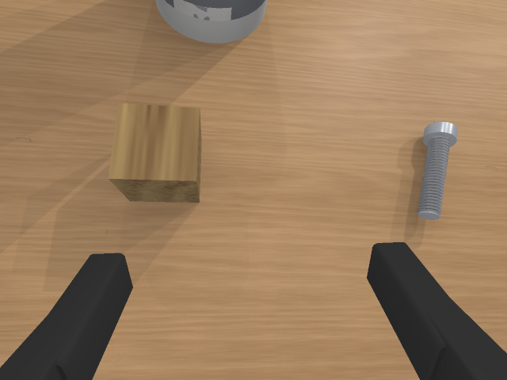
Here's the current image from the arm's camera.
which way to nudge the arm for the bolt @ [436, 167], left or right Right.
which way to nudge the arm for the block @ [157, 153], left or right Left.
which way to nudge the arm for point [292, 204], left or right Right.
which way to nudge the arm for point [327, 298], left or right Right.
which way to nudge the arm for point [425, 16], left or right Right.
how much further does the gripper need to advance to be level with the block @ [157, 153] Approx. 37 millimeters.
